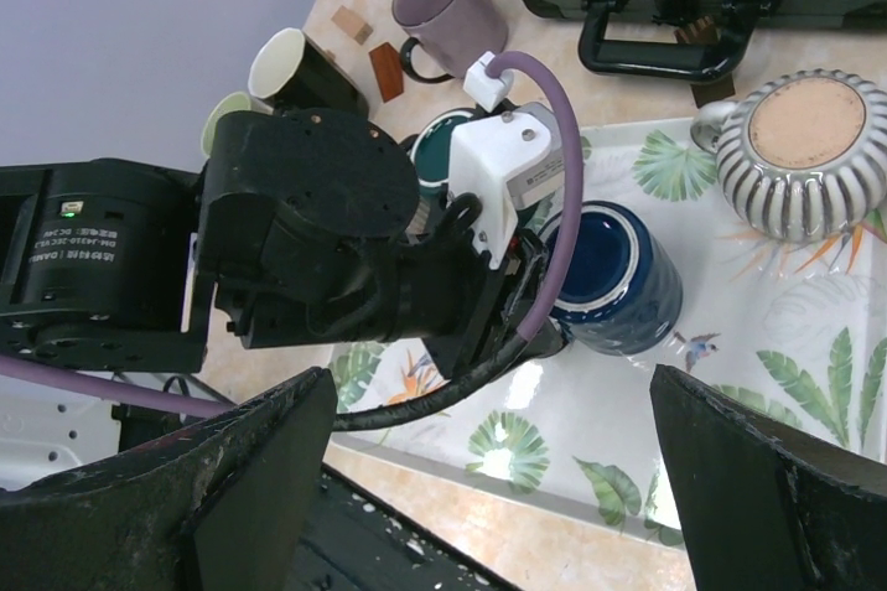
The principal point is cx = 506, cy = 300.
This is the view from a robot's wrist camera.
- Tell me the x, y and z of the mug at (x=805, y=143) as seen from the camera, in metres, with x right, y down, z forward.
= 0.169, -0.089, 0.299
